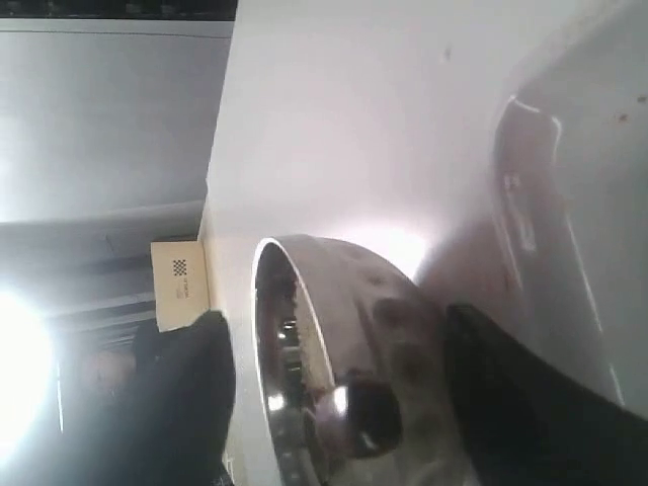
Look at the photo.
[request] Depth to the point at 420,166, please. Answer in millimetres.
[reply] Roughly 223 millimetres from the viewpoint.
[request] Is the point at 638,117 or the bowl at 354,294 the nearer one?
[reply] Pretty sure it's the point at 638,117.
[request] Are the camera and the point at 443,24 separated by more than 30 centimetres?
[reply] No
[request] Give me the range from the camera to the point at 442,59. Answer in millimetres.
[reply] Its depth is about 198 millimetres.
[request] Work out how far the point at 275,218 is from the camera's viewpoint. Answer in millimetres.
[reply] Maybe 501 millimetres.
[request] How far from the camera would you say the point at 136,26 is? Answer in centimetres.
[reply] The depth is 111.7 centimetres.
